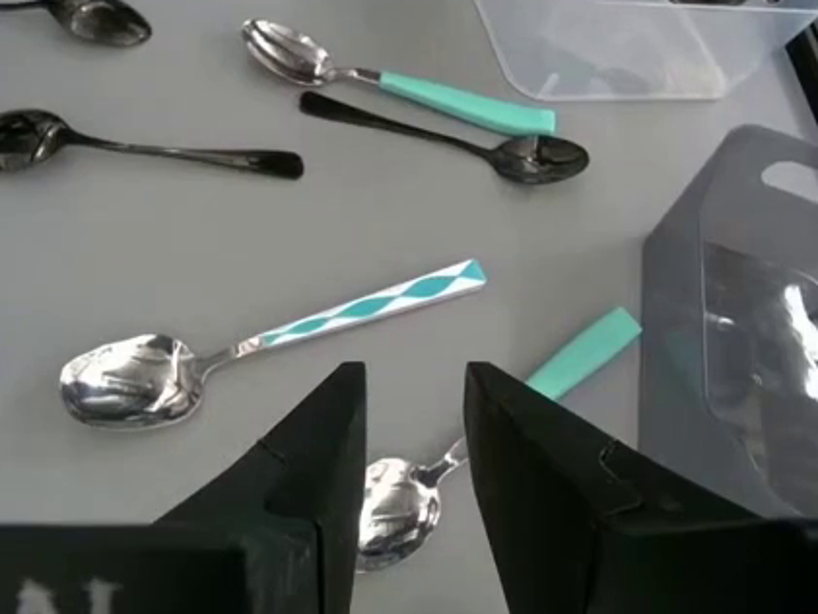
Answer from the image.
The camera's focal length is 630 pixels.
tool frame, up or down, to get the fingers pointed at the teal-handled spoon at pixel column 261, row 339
down
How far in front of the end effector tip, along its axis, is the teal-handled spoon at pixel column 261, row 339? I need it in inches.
6.4
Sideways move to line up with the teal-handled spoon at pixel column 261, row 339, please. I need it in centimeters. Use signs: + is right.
-6.0
